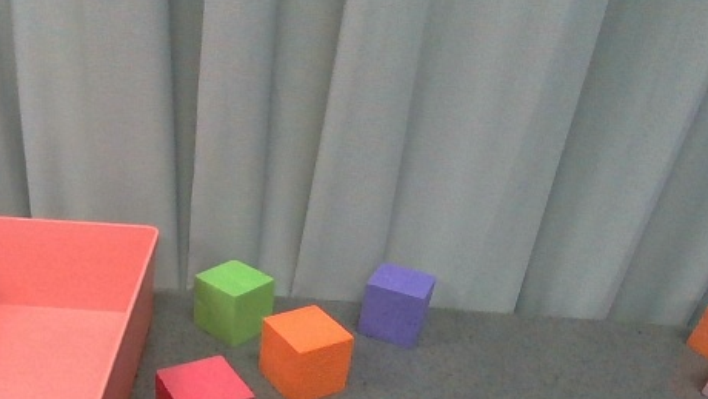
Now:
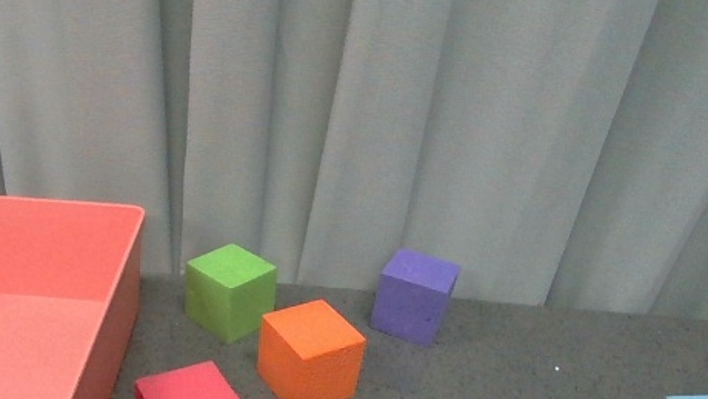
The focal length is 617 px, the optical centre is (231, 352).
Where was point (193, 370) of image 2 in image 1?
[205, 362]
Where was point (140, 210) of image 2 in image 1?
[154, 230]
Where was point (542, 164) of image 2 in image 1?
[504, 186]
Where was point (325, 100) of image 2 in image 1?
[314, 134]
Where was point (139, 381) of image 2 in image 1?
[159, 372]
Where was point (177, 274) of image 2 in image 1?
[184, 289]
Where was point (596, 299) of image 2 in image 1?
[559, 306]
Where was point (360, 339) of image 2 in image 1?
[349, 337]
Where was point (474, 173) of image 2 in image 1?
[446, 195]
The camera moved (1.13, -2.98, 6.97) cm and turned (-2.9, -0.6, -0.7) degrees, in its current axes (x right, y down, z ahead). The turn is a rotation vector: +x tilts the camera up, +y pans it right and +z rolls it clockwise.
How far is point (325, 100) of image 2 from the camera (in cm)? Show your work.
Same point in image 1: (314, 134)
Lens distortion: small
Without the rotation = (314, 134) rotated by (2.9, 0.6, 0.7) degrees = (325, 99)
Parallax in y = 99 - 100 = -1 px, too small to triangulate
Depth ≈ 55.5 cm
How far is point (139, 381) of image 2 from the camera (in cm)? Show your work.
Same point in image 1: (159, 372)
Lens distortion: small
Without the rotation = (159, 372) rotated by (2.9, 0.6, 0.7) degrees = (166, 340)
Parallax in y = 340 - 381 = -41 px
Pixels from centre = 340 - 352 = -12 px
Depth = (focal length × move down - pixels from centre × move ahead) / parallax = (617 × (-2.98) - (-12) × 6.97) / (-41) = (-1838.66 - (-83.64)) / (-41) = -1755.02 / (-41) = 42.8 cm
